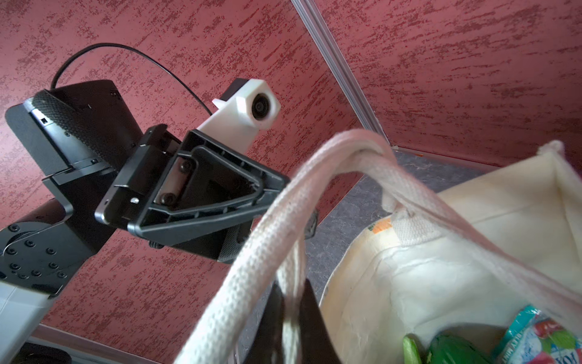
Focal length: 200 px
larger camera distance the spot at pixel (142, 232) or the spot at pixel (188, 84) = the spot at pixel (188, 84)
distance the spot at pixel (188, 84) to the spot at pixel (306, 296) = 53.1 centimetres
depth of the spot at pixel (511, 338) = 21.4 centimetres
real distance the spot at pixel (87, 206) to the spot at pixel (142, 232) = 12.5 centimetres
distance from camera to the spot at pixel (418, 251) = 19.9 centimetres
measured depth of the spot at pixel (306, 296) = 7.9 centimetres
